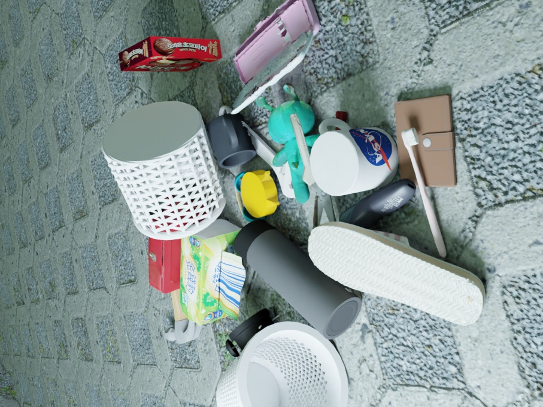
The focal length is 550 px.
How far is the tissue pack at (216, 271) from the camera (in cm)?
108.9
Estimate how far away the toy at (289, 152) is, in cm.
89.2
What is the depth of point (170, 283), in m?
1.293
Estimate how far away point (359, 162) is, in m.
0.752
